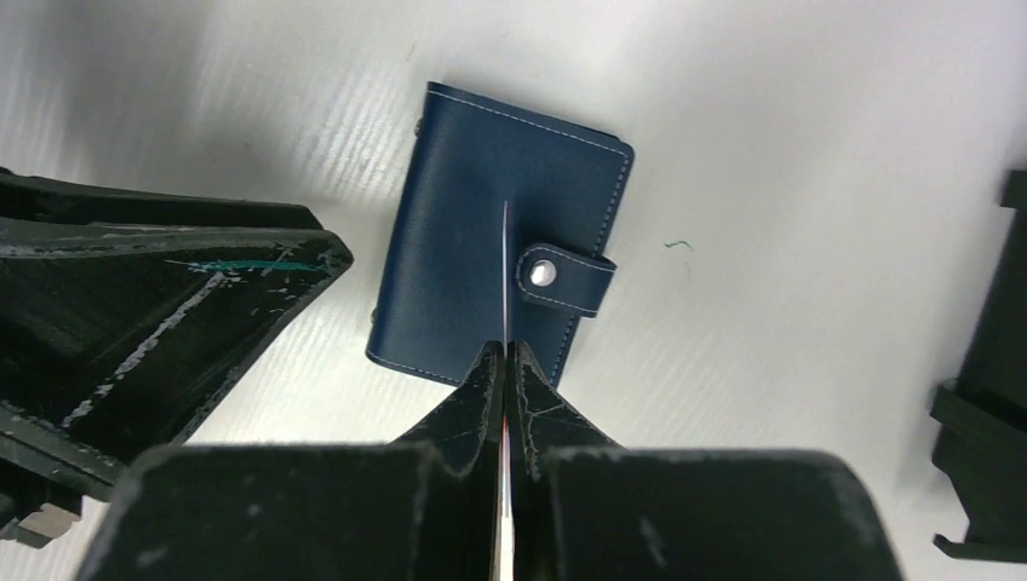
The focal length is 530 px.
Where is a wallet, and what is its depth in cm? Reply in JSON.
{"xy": [511, 162], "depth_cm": 17.9}
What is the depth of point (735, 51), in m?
0.185
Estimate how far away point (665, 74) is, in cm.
18.7
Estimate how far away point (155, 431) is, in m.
0.134
